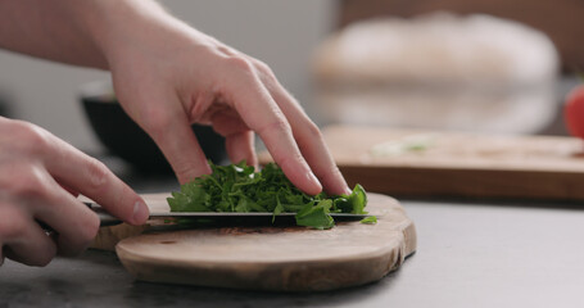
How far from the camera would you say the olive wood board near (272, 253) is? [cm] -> About 79.3 cm from the camera.
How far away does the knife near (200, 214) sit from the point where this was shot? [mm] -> Close to 854 mm.
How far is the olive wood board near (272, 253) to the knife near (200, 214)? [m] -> It comes to 0.084 m.
